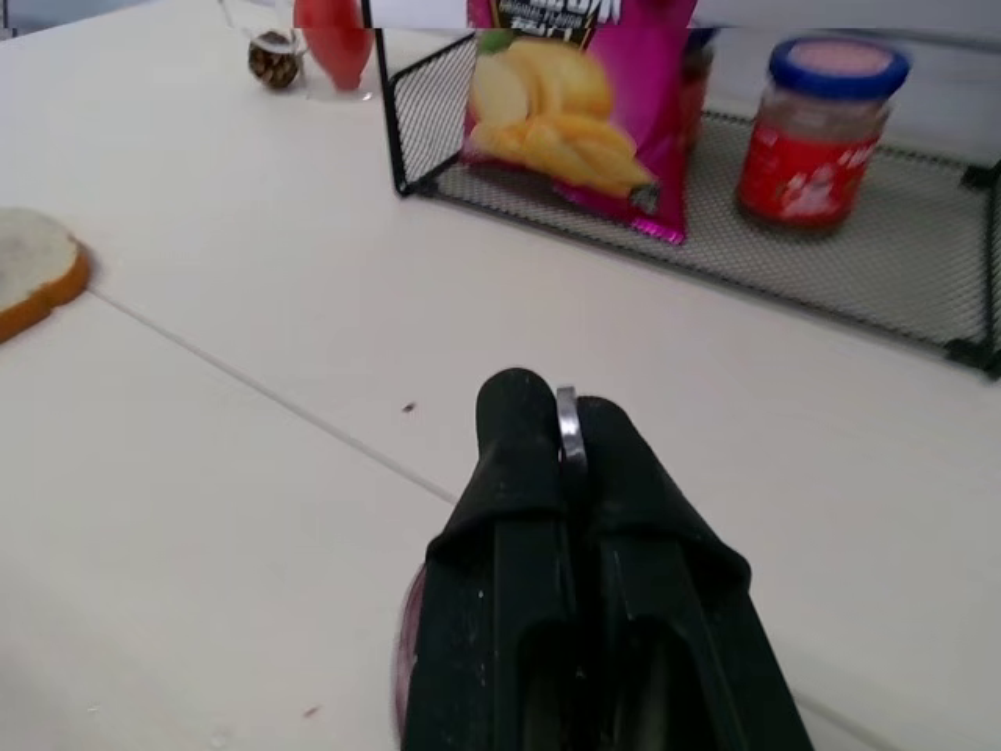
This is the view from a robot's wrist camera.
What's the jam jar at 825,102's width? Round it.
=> roughly 5 cm
